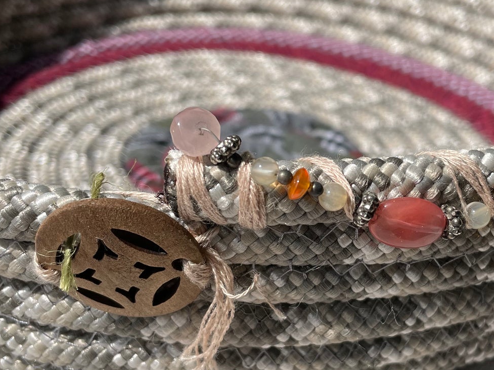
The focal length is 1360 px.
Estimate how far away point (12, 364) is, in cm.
26.2
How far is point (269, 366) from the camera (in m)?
0.259
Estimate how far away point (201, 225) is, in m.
0.233
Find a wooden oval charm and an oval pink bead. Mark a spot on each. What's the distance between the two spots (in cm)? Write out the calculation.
Wooden oval charm: at (122, 256), depth ≈ 23.0 cm
Oval pink bead: at (407, 223), depth ≈ 23.5 cm
Difference in the image plane ≈ 4.9 cm
Depth difference = 23.5 - 23.0 = 0.5 cm
Straight-line distance = √(difference in the image plane² + depth difference²) = √(4.9² + 0.5²) = 4.9 cm
